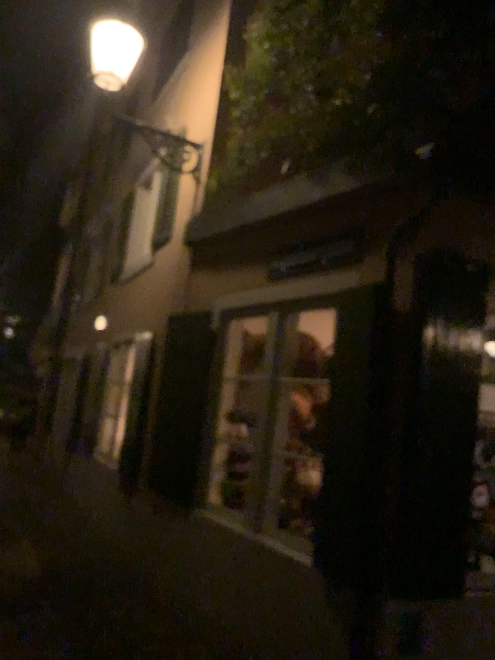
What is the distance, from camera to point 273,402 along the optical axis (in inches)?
147

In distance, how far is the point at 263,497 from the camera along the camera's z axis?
147 inches

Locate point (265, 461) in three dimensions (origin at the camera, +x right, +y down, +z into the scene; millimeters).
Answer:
(126, 924, 3738)

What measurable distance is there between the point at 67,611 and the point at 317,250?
3.10m

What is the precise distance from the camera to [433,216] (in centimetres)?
304

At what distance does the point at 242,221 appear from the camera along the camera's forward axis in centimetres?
418

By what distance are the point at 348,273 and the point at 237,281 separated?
1200mm

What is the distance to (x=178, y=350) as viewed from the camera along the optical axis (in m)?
4.72

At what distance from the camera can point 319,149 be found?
117 inches

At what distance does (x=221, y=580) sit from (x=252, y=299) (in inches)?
75.9

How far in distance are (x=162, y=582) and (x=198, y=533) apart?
633mm

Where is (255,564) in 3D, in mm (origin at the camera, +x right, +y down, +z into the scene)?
(53, 1494, 3467)

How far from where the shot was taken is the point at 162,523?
4520mm

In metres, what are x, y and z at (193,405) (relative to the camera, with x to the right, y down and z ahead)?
(-0.42, 0.65, 4.44)

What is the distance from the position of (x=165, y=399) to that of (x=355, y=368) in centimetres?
224

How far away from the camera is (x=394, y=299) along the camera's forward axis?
116 inches

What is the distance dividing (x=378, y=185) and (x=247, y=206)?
3.92ft

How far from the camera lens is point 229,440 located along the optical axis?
4383 millimetres
